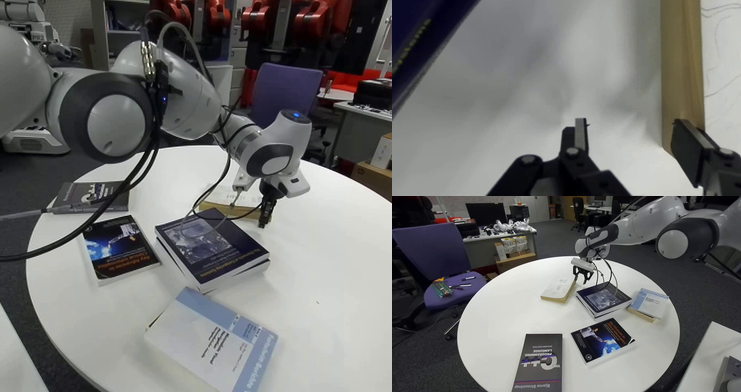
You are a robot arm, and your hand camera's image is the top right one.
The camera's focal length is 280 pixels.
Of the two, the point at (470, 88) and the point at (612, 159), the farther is the point at (612, 159).
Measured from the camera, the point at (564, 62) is 17.4 centimeters away.
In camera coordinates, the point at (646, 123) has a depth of 19.4 centimeters.
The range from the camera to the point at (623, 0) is 17.0 centimeters.
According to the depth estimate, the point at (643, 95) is 18.8 centimeters from the camera.
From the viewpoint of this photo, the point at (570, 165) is 11.2 centimeters away.
